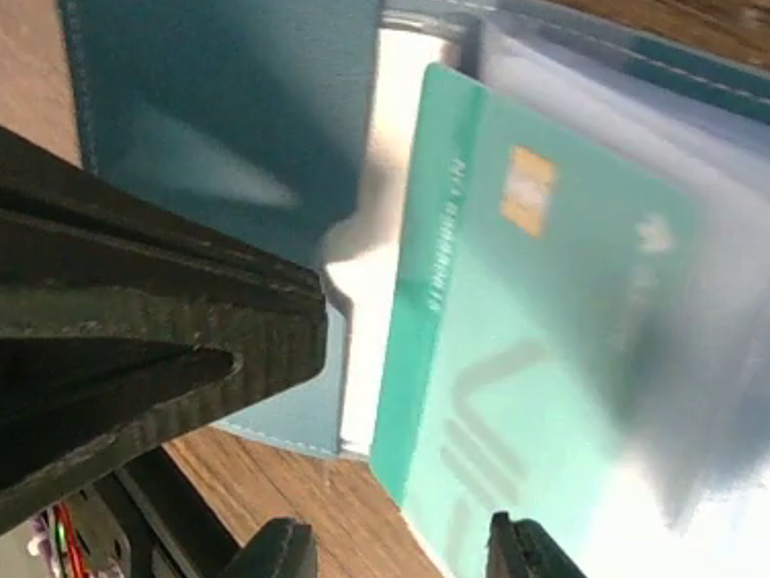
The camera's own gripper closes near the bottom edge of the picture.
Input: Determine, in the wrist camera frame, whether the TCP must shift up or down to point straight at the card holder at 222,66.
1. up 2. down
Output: 1
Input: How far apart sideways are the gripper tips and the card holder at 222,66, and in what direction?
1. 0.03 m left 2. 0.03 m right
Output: 1
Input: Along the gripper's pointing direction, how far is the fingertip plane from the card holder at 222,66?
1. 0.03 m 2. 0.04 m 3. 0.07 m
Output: 3
